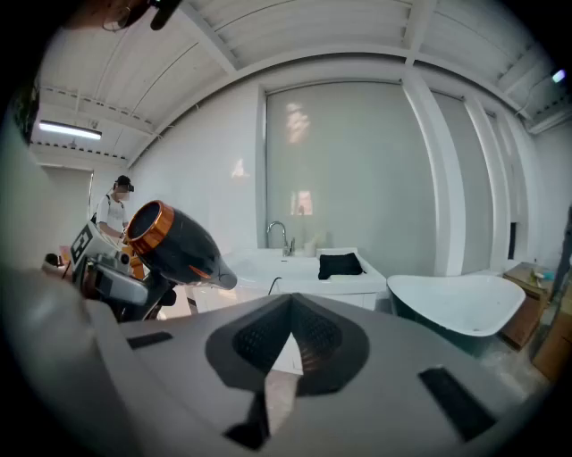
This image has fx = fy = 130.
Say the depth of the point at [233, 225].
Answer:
44.0 in.
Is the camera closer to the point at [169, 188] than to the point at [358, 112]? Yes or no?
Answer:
No.
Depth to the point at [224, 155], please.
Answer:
45.1 in.
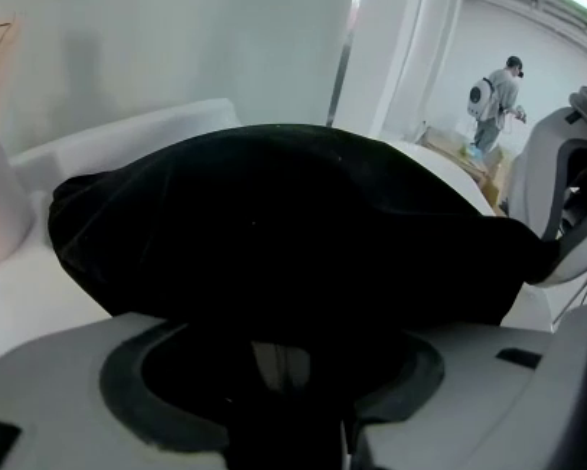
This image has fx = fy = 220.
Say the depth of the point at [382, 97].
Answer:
32.4 in.
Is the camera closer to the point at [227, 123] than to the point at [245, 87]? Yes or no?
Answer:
Yes.
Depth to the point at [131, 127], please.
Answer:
7.8 in.
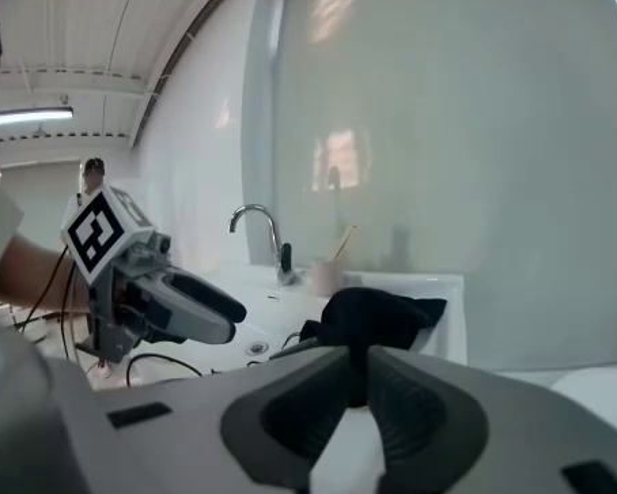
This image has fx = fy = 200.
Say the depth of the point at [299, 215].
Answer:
32.2 in.
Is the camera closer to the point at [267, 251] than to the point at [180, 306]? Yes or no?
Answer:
No.
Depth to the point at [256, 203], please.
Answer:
33.7 in.
